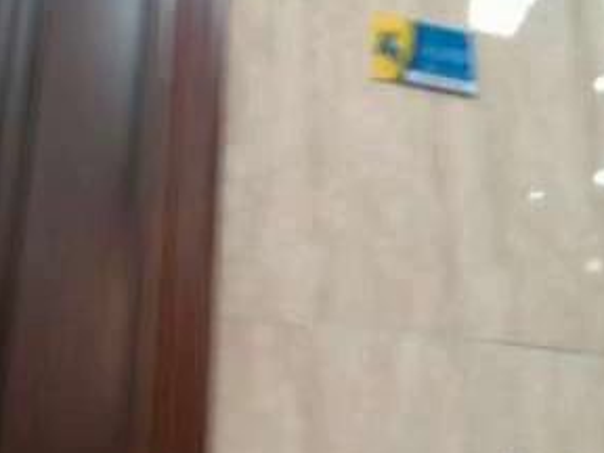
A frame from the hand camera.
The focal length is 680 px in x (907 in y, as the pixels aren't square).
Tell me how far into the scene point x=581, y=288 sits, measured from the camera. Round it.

71 cm

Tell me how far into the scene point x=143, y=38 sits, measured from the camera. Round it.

76 cm

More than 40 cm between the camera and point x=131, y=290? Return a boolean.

true

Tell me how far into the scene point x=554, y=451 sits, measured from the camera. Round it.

64 cm

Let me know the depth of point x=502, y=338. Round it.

66 cm

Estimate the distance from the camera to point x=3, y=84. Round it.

72 cm

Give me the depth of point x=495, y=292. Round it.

68 cm

